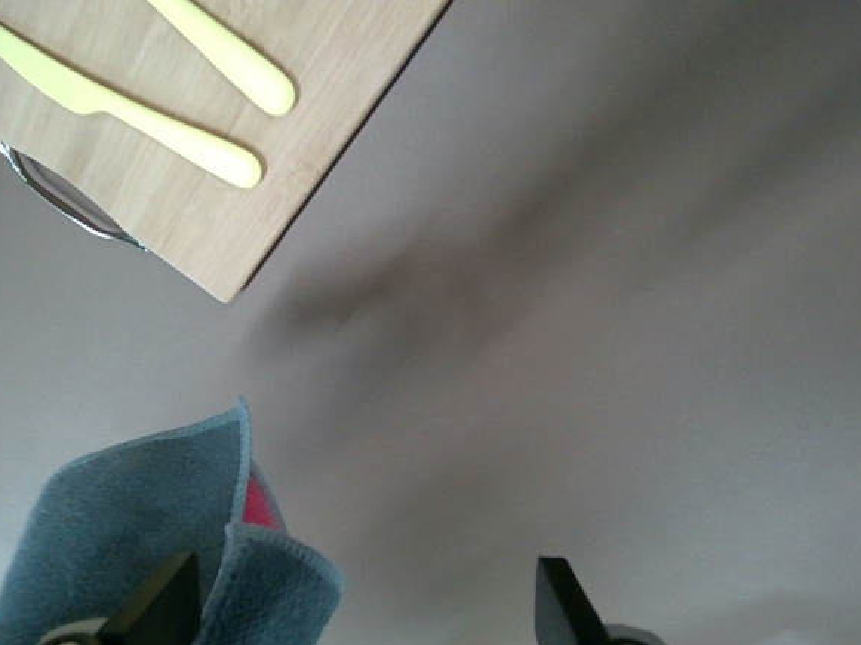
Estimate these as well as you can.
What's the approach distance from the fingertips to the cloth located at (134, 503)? about 27mm
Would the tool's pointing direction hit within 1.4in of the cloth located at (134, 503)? no
